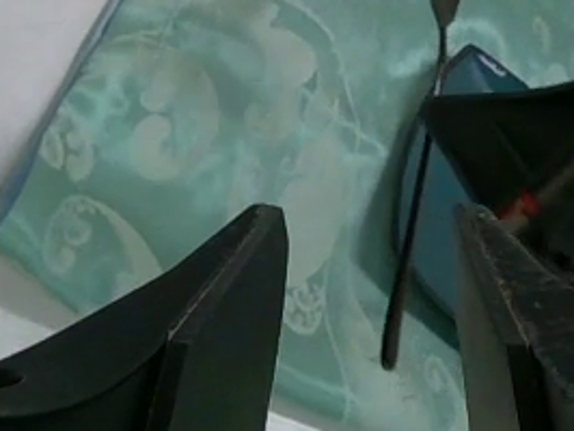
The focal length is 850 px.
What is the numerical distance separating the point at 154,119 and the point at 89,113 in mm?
32

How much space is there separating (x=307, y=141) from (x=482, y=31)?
174mm

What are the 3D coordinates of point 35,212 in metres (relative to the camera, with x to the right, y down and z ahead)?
(-0.101, -0.002, 0.359)

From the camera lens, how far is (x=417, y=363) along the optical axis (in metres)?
0.470

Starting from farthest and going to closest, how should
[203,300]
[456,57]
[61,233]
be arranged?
[456,57] → [61,233] → [203,300]

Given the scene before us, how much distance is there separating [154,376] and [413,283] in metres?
0.410

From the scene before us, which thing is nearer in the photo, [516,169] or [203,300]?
[203,300]

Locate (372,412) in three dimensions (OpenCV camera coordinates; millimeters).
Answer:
(44, 100, 440)

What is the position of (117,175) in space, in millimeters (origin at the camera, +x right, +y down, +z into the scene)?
(-77, -19, 399)

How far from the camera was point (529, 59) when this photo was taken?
0.578 meters

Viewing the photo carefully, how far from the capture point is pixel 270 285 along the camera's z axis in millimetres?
138

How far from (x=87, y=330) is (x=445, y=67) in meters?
0.458

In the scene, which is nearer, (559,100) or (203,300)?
(203,300)

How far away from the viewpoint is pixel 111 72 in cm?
41.2

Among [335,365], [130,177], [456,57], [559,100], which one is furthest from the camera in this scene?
[456,57]

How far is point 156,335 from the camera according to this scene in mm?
91

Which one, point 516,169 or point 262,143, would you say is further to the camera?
point 262,143

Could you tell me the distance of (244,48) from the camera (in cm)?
45.4

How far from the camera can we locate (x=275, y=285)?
14.1 centimetres

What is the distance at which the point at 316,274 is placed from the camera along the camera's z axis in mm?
451

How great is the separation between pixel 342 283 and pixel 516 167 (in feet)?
0.589

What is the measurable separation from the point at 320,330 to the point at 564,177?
0.662ft

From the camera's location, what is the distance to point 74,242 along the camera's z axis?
14.54 inches
